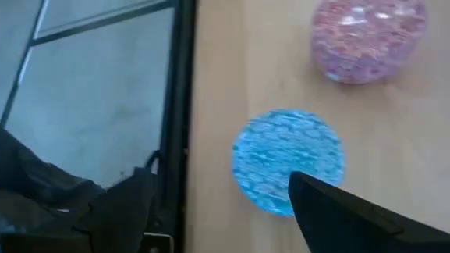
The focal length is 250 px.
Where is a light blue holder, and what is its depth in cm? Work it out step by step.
Location: (288, 160)
Opposite edges: (241, 188), (330, 128)
Apparent size = √((330 − 241)² + (188 − 128)²) = 107 px
Actual size ≈ 6.0 cm
Distance from the camera = focal length × actual size / apparent size = 250 × 6.0 / 107 = 14.0 cm
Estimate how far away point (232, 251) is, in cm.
17.5
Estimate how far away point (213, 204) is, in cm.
19.2
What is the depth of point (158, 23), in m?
1.491
